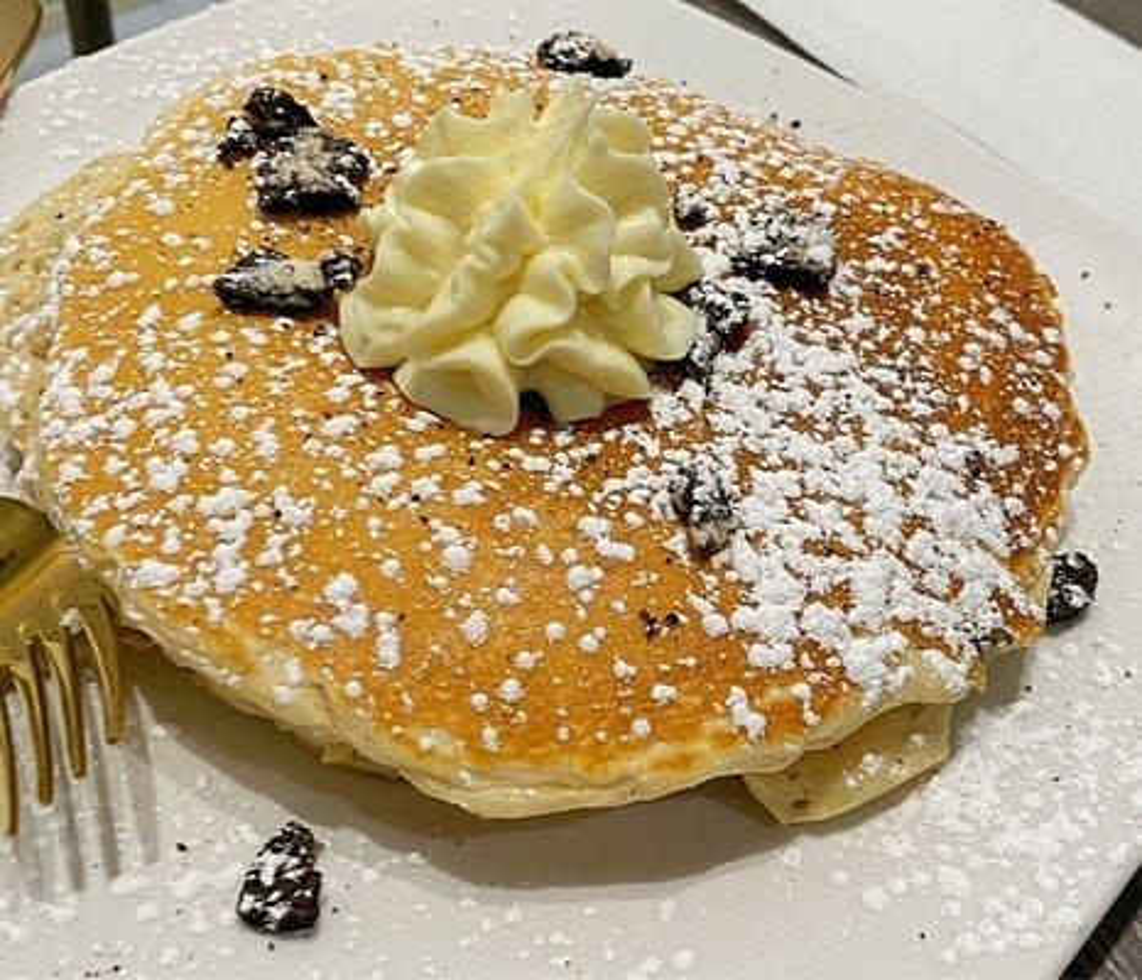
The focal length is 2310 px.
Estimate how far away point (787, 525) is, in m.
0.360
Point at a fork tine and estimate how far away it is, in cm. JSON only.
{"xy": [67, 694], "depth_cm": 34.1}
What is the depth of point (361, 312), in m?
0.369
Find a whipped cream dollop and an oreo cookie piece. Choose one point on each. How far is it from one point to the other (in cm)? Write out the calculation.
Whipped cream dollop: at (525, 265), depth: about 36.7 cm
Oreo cookie piece: at (283, 282), depth: about 37.0 cm
Difference across the image: about 3.9 cm
Depth difference = 37.0 - 36.7 = 0.3 cm
Total distance = sqrt(difference across the image^2 + depth difference^2) = sqrt(3.9^2 + 0.3^2) = 3.9 cm
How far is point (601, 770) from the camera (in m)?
0.336
